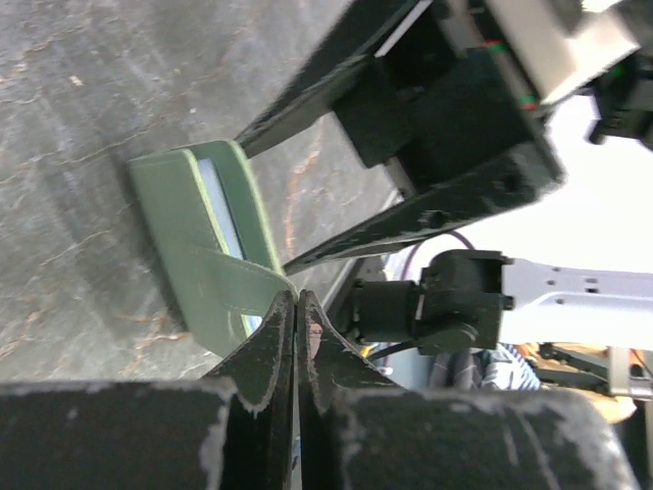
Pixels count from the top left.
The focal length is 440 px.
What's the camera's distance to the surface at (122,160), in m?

About 0.219 m.

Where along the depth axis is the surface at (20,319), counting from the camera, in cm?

16.8 cm from the camera.

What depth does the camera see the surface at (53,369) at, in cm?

Depth: 17.8 cm.

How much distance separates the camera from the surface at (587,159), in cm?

Roughly 60.6 cm.

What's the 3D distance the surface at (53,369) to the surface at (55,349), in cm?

I'd say 0.8 cm.

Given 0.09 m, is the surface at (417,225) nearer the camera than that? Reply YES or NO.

NO

